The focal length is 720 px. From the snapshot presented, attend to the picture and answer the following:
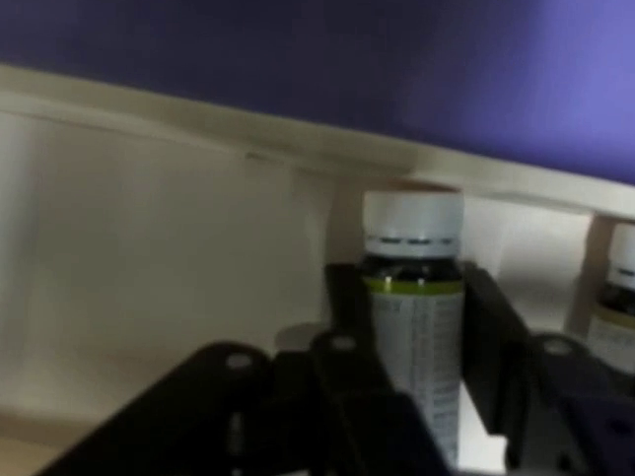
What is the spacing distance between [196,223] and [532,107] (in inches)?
3.27

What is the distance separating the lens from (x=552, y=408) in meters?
0.109

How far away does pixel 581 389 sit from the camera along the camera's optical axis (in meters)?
0.112

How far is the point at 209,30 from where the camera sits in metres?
0.165

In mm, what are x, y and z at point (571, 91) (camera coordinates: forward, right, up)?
(171, 59, 34)

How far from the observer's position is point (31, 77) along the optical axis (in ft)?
0.474

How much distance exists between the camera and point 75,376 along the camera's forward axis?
0.562 ft

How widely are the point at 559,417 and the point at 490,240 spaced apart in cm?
7.1

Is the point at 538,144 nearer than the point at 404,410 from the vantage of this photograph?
No

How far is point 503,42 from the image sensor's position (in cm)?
16.9

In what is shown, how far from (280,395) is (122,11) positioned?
0.098 meters

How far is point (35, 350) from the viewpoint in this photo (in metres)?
0.170

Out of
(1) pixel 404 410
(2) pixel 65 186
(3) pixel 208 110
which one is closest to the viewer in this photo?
(1) pixel 404 410

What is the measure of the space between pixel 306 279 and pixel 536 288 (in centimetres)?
5.4

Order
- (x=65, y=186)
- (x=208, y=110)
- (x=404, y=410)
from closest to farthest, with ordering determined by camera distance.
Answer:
1. (x=404, y=410)
2. (x=208, y=110)
3. (x=65, y=186)

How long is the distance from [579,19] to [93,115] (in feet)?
0.367

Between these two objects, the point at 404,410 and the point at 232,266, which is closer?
the point at 404,410

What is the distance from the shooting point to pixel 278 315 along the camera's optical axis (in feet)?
0.564

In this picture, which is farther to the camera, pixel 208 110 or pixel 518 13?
pixel 518 13

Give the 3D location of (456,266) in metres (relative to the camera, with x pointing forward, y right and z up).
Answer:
(0.160, 0.030, -0.006)

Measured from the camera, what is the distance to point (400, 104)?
0.170 meters

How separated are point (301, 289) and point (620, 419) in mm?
84

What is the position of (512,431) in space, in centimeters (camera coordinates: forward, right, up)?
(13.6, 3.6, -3.6)
